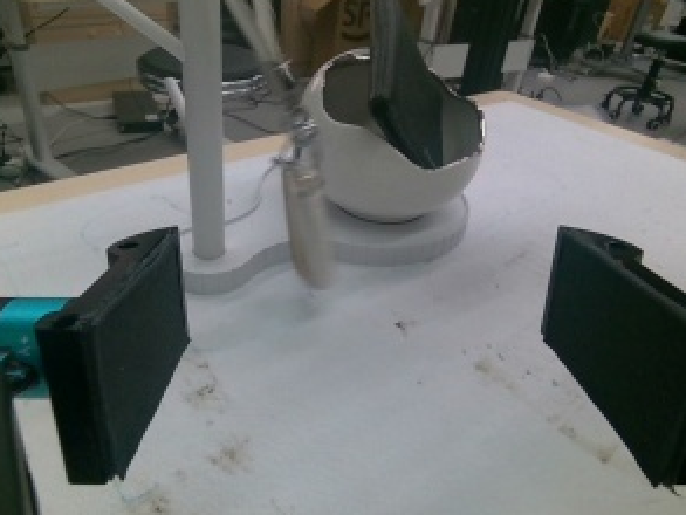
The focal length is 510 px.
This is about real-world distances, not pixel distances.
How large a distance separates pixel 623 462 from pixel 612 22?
417.4 cm

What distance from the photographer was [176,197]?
40.0 centimetres

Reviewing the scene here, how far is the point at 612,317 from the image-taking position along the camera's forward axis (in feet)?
0.290

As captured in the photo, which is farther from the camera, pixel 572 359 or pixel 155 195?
pixel 155 195

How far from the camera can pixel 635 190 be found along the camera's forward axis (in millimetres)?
511

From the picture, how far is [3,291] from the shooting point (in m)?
0.287

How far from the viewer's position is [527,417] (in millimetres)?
257

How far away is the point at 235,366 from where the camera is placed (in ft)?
0.858

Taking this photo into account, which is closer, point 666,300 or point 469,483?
point 666,300

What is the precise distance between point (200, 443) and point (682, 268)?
0.372 metres

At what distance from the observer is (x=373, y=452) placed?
229mm

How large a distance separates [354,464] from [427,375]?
2.72 inches

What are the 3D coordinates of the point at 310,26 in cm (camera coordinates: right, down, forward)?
(-18.5, -128.8, 281.2)

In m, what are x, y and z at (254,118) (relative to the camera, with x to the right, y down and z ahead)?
(-0.415, -0.648, 2.339)

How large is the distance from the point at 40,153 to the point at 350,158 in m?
1.667

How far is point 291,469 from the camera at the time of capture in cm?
21.7

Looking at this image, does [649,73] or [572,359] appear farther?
[649,73]

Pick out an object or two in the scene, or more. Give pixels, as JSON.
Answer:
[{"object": "small beige capsule", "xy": [310, 228]}]
